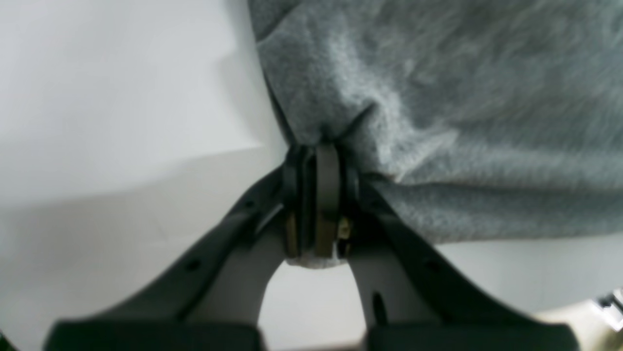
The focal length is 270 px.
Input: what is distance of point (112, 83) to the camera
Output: roughly 11.4 cm
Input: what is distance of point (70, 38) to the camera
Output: roughly 10.8 cm
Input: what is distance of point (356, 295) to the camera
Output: roughly 14.8 cm
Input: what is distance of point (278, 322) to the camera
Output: roughly 16.1 cm
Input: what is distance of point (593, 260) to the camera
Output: roughly 13.2 cm
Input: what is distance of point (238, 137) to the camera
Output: roughly 11.8 cm
